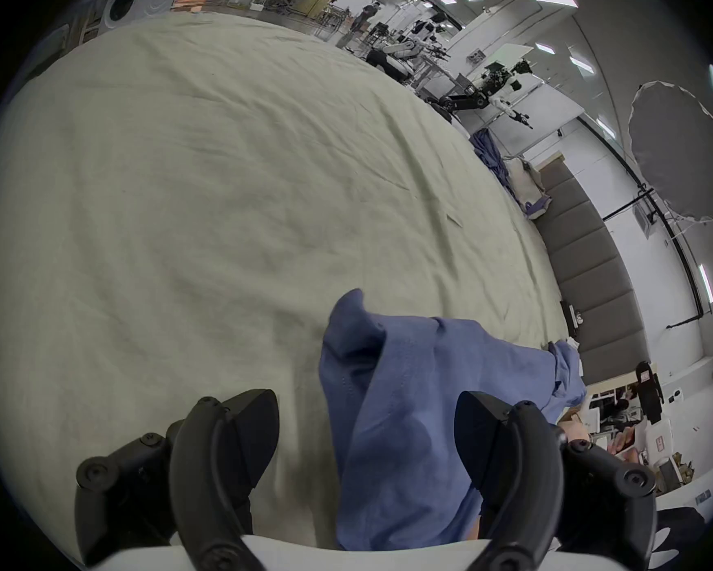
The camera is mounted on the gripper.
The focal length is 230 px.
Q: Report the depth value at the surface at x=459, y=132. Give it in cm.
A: 81.2 cm
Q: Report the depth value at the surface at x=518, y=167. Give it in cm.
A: 85.2 cm
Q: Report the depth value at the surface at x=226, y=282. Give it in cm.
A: 11.5 cm
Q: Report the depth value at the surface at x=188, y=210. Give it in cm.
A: 11.5 cm
